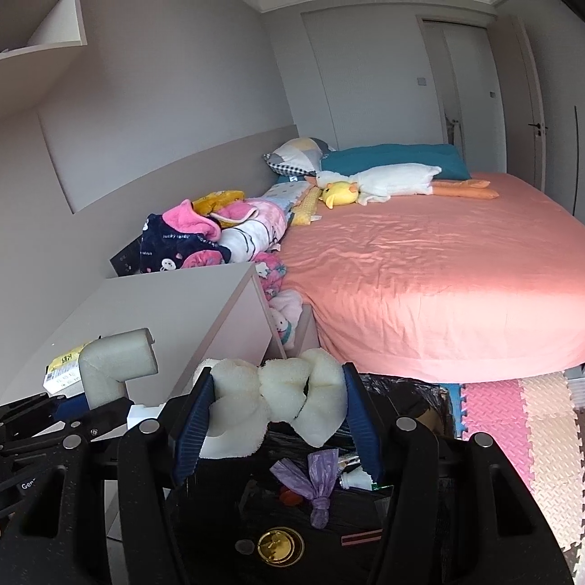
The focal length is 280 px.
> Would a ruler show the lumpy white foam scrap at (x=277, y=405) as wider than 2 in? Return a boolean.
False
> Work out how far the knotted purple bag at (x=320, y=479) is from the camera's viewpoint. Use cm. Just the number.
40.7
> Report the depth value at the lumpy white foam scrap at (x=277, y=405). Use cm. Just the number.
10.8
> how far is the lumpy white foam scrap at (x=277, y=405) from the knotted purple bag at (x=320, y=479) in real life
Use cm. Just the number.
40.6
